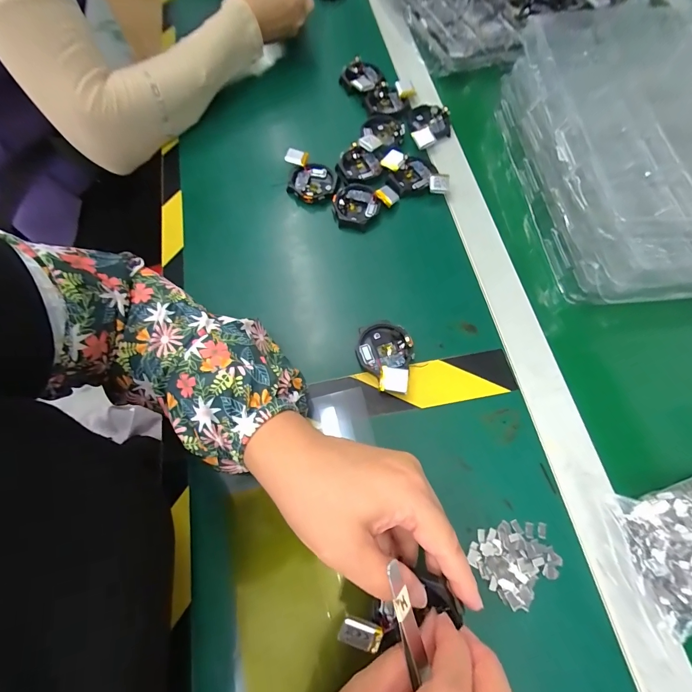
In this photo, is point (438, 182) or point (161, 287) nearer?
point (161, 287)

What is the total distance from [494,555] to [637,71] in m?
0.530

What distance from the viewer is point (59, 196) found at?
53.3cm

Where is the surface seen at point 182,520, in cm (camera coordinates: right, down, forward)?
(-12.4, 13.3, 26.2)

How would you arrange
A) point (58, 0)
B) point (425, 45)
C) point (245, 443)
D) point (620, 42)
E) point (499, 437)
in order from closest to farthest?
point (245, 443), point (499, 437), point (58, 0), point (620, 42), point (425, 45)

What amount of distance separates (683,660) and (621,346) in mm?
304

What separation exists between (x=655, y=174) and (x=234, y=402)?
413 mm

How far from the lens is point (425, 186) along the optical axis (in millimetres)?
380

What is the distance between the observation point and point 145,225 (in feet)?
1.853

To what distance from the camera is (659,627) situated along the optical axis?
222 millimetres

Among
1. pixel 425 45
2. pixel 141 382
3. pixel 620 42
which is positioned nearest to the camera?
pixel 141 382

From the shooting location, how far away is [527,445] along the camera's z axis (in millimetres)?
283

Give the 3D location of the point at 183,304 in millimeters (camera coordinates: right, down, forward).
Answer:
(-117, -30, 249)

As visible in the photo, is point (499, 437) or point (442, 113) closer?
point (499, 437)

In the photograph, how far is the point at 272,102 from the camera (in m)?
0.494

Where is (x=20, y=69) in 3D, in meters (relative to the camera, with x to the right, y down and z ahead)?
(-0.310, -0.264, 0.329)

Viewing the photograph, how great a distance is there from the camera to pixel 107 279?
0.229 m

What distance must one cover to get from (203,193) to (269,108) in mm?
159

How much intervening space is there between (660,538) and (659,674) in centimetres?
8.3

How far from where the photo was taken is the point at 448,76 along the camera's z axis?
0.478 metres

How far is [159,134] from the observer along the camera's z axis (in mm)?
411

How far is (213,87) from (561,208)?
0.447m
